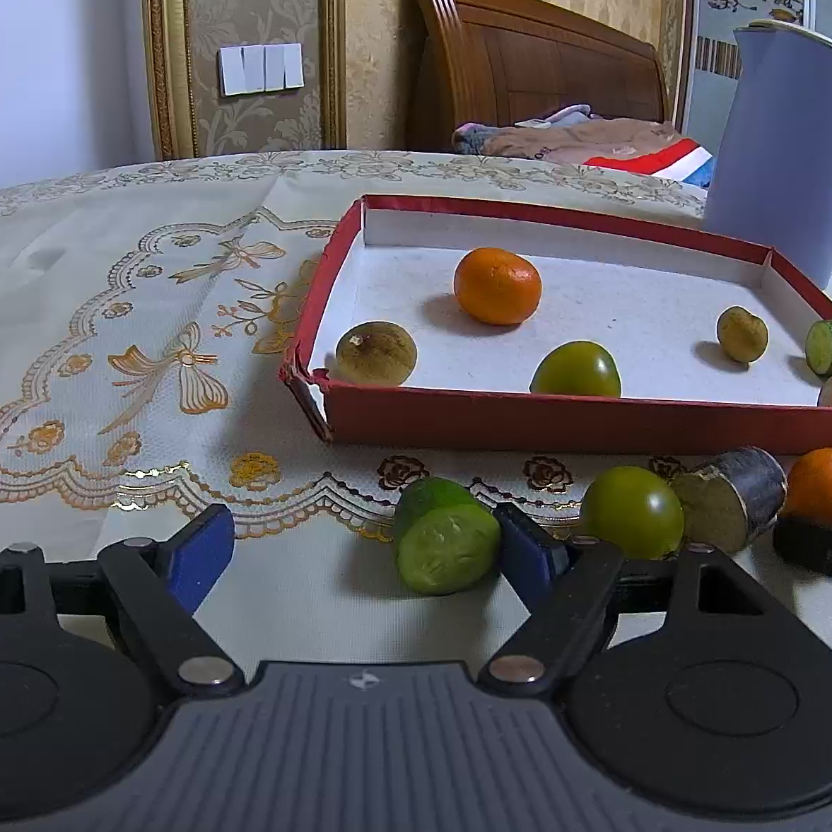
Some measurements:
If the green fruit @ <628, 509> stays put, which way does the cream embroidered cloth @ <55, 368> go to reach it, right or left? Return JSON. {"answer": "right"}
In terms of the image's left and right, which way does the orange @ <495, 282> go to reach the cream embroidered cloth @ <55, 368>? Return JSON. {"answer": "left"}
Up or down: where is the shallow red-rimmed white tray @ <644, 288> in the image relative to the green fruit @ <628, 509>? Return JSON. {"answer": "up"}
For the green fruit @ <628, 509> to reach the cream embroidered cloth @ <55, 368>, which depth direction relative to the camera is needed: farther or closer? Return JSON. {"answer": "farther"}
